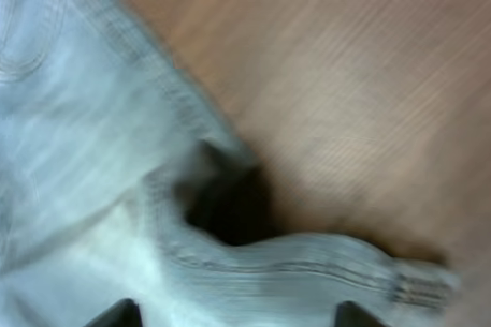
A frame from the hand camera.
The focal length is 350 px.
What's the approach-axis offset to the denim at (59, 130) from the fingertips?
Approx. 8.1 in.
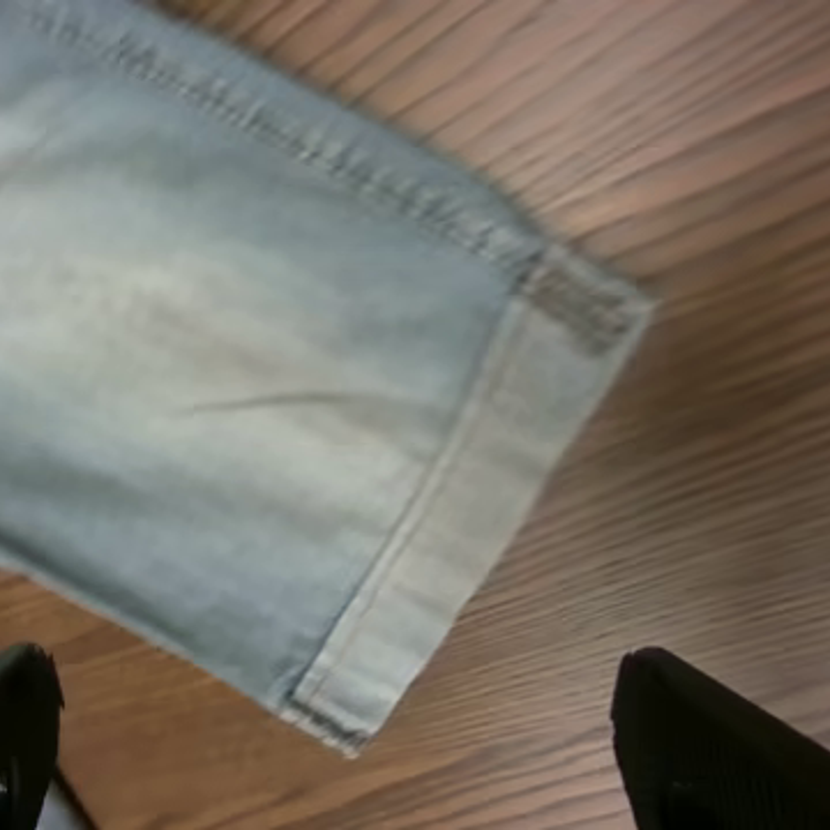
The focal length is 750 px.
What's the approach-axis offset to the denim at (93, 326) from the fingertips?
Approx. 7.9 in.
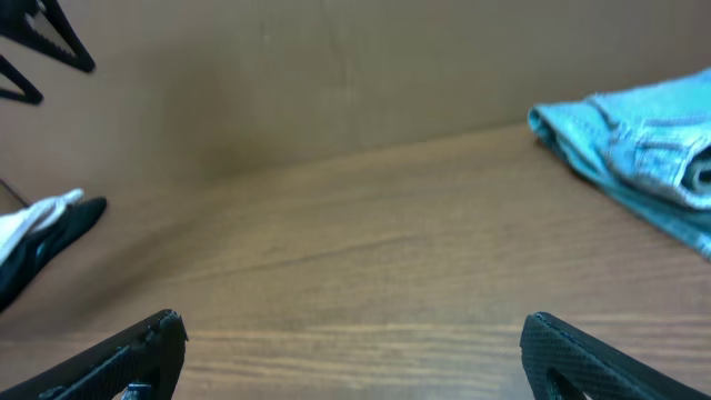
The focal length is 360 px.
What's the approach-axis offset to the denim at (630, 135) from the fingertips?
Approx. 9.9 in.
